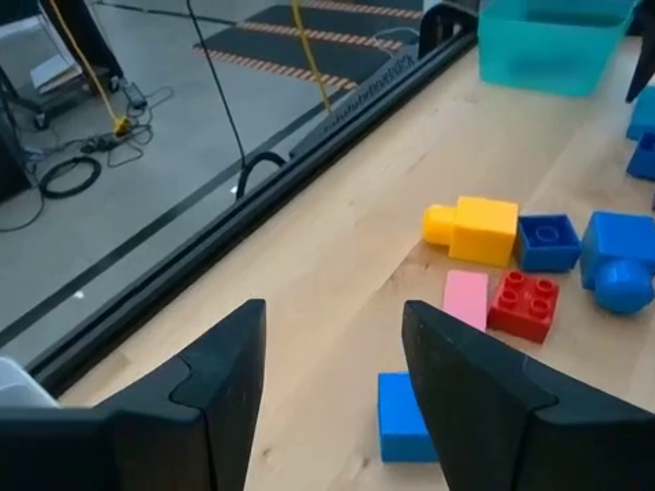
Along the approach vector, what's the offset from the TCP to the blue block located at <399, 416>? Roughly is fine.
65 millimetres
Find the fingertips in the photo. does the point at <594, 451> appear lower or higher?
lower
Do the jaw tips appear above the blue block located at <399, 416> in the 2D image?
yes
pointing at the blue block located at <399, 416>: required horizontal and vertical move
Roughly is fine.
37 millimetres to the right and 83 millimetres down
